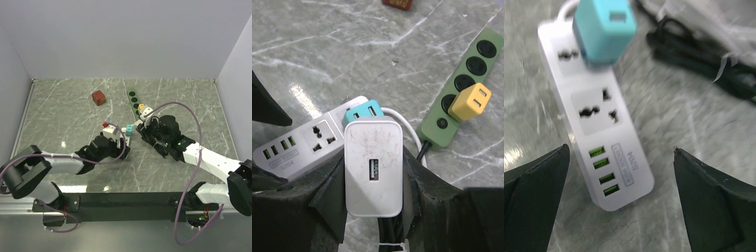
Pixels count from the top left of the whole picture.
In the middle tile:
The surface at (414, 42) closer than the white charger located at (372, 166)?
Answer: Nope
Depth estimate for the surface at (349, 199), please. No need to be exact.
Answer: 11 centimeters or so.
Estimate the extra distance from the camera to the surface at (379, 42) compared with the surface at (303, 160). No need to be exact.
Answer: Roughly 11 centimeters farther from the camera.
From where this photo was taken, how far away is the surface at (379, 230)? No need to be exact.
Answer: Maybe 25 centimeters.
